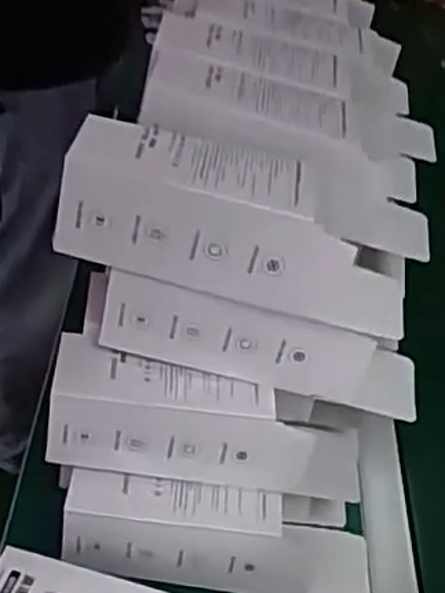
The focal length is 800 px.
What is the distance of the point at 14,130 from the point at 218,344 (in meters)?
0.592

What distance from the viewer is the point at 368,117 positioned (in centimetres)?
69.7

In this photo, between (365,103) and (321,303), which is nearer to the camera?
(321,303)

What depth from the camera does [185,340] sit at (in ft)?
1.883

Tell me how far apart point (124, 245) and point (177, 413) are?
0.411ft

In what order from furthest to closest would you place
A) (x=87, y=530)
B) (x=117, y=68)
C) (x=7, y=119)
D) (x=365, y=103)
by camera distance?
(x=117, y=68) → (x=7, y=119) → (x=365, y=103) → (x=87, y=530)

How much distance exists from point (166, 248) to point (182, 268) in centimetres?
1.8

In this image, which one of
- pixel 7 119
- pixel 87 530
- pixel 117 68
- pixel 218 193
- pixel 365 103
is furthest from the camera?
pixel 117 68

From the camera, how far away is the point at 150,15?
4.471 feet

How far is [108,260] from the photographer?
1.763 feet

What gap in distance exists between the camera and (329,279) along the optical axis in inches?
21.04

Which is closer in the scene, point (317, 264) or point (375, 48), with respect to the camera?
point (317, 264)

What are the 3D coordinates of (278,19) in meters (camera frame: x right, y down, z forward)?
(0.051, -0.249, 0.751)

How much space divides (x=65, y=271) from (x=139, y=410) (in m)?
0.617

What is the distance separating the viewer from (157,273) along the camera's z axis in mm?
540

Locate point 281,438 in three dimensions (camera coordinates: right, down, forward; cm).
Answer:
(4.3, 10.4, 57.6)

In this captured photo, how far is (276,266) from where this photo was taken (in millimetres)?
531

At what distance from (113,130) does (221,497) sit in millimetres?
279

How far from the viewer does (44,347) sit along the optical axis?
1254mm

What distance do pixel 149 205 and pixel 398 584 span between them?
0.501m

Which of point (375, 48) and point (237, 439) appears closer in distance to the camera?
point (237, 439)

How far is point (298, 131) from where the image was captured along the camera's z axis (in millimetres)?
587

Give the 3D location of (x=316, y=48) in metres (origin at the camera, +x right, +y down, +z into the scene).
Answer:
(0.078, -0.204, 0.685)
